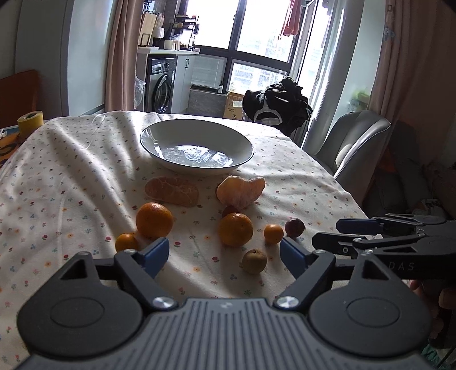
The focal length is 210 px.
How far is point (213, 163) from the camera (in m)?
0.378
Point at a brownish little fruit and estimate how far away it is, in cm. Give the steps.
Pixel: (254, 261)
Opposite edges: (248, 273), (260, 249)
Span in pixels = √((260 − 248)² + (273 − 249)²) = 27 px
Physical span ≈ 2.8 cm
Depth = focal length × physical span ÷ span in pixels = 210 × 2.8 ÷ 27 = 21.8 cm
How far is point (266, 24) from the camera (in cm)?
207.3
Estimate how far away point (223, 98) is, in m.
2.632
